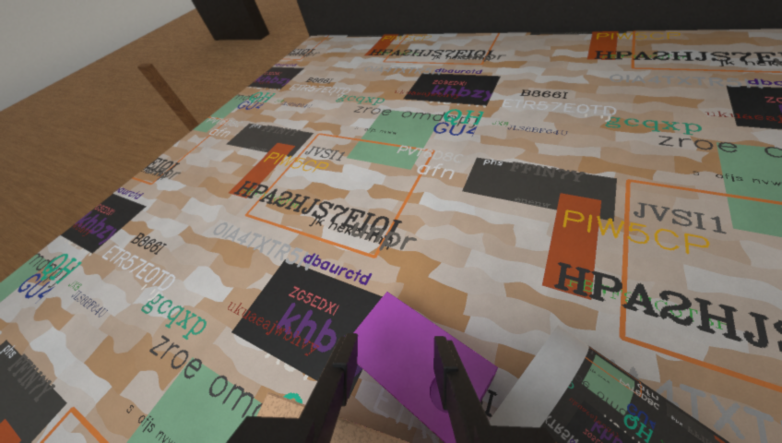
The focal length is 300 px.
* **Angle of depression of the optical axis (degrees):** 50°
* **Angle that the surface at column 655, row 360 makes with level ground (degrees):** 0°
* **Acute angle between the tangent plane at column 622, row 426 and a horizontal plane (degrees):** 4°
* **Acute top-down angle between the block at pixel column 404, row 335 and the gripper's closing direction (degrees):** 37°
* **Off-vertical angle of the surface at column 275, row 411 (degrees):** 90°
